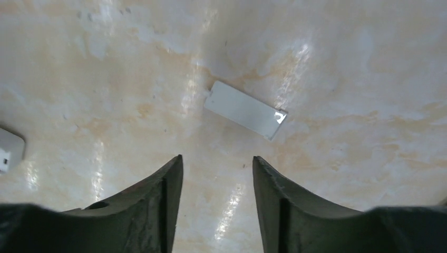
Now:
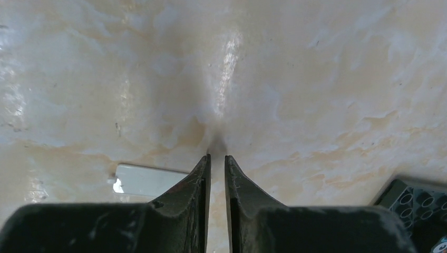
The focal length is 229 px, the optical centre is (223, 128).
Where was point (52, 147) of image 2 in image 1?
[173, 52]
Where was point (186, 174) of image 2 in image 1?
[267, 105]
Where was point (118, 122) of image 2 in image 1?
[228, 40]
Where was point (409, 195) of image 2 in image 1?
out of view
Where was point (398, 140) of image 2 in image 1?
out of view
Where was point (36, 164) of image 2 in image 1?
[158, 64]
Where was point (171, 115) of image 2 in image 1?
[272, 43]
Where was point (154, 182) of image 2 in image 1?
[238, 106]
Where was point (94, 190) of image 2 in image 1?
[190, 100]
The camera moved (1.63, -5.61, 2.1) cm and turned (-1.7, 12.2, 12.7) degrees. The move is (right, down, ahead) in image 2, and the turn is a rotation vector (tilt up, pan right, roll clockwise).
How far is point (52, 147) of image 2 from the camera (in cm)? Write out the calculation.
In image 1: (173, 52)
Lens distortion: small
Without the rotation = (173, 52) rotated by (1.7, -12.2, -12.7) degrees = (100, 58)
Shift in y = 58 - 147 = -89 px
Pixels from centre = 58 - 128 = -70 px
Depth = (focal length * move down - pixels from centre * move ahead) / shift = (229 * (-5.61) - (-70) * 2.1) / (-89) = (-1284.69 - (-147)) / (-89) = -1137.69 / (-89) = 12.8 cm
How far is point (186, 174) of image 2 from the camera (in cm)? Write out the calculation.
In image 1: (267, 105)
Lens distortion: small
Without the rotation = (267, 105) rotated by (1.7, -12.2, -12.7) degrees = (211, 95)
Shift in y = 95 - 174 = -79 px
Pixels from centre = 95 - 128 = -33 px
Depth = (focal length * move down - pixels from centre * move ahead) / shift = (229 * (-5.61) - (-33) * 2.1) / (-79) = (-1284.69 - (-69.3)) / (-79) = -1215.39 / (-79) = 15.4 cm
